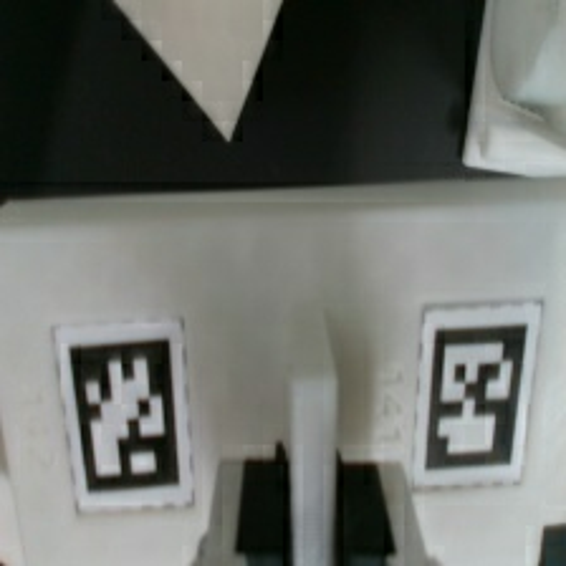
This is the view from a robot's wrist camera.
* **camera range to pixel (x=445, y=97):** 14.3 cm.
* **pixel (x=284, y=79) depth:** 13.8 cm.
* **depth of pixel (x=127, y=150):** 14.0 cm.
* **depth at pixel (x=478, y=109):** 14.4 cm.
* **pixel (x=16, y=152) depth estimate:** 13.8 cm.
